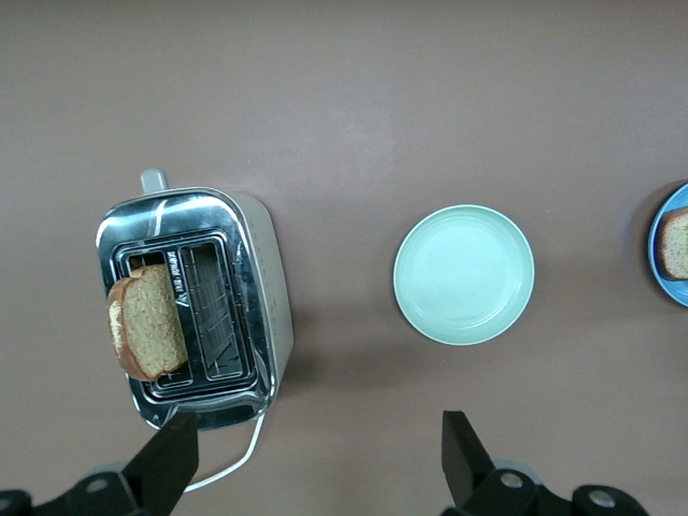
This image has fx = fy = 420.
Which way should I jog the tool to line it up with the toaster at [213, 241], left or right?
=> Left
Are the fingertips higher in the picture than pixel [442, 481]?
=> Yes
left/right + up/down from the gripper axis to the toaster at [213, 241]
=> 12.1 centimeters left, then 6.1 centimeters up
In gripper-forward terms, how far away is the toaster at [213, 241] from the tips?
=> About 24.8 centimeters
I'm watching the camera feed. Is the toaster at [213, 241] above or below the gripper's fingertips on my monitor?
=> Above
